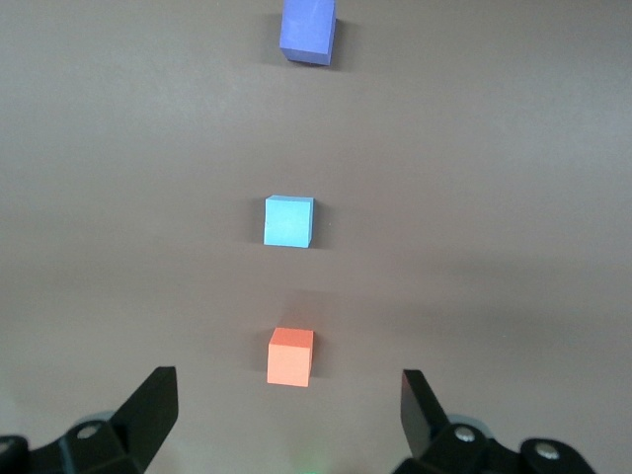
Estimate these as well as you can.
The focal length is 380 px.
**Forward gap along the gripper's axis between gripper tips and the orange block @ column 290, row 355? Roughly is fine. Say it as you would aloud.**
Three hundred sixty-eight millimetres.

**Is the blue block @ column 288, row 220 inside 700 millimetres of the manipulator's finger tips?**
Yes.

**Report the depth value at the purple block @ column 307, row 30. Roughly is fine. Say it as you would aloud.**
Four hundred forty-seven millimetres.

